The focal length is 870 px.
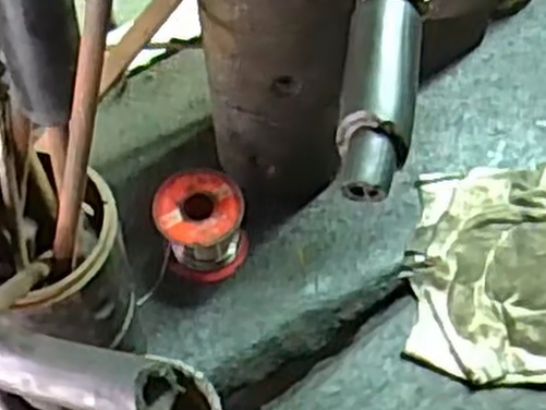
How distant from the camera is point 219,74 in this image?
50.8 centimetres

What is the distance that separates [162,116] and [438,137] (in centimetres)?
19.8

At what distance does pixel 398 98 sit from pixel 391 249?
0.243m

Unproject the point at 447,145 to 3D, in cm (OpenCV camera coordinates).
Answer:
(12.4, -4.2, 61.6)

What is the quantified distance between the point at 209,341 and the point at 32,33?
28.7 centimetres

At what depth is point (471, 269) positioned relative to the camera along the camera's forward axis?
0.555 m

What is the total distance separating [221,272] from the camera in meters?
0.567

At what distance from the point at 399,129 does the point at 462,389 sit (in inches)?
9.98

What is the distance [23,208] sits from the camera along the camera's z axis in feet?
1.337

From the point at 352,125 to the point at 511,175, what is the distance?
0.285 m

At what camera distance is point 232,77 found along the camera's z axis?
1.623 feet

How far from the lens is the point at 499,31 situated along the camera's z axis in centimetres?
67.2

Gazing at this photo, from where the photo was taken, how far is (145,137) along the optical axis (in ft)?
2.046

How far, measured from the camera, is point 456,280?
55.2cm

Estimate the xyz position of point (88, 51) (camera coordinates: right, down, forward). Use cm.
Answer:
(-6.2, -5.1, 29.6)

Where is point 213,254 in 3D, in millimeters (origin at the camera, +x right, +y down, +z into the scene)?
(-38, 32, 563)

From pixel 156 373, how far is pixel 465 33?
0.482 metres

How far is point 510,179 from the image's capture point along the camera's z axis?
1.945 ft
